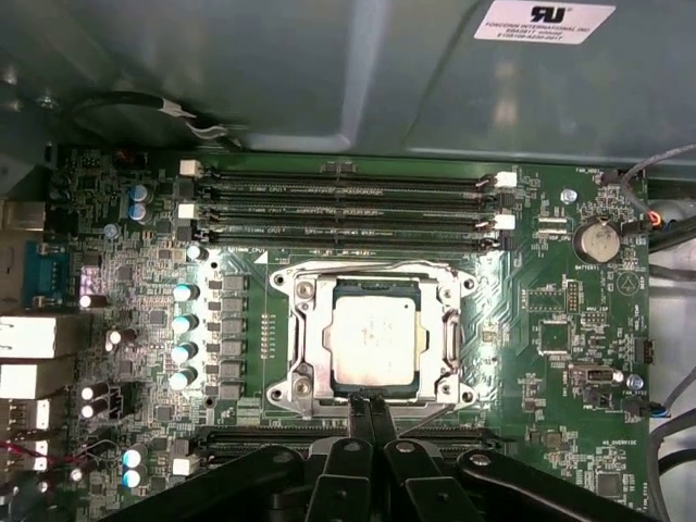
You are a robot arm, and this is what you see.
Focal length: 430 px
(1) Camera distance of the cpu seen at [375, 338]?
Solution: 20.8 centimetres.
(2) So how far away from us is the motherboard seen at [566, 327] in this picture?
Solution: 22.1 centimetres or so.
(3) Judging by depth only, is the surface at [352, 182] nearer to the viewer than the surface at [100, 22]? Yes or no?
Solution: No.
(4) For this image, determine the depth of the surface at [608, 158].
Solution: 21.8 centimetres from the camera.
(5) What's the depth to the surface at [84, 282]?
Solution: Its depth is about 21.0 centimetres.
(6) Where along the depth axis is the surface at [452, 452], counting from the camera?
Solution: Its depth is about 21.0 centimetres.
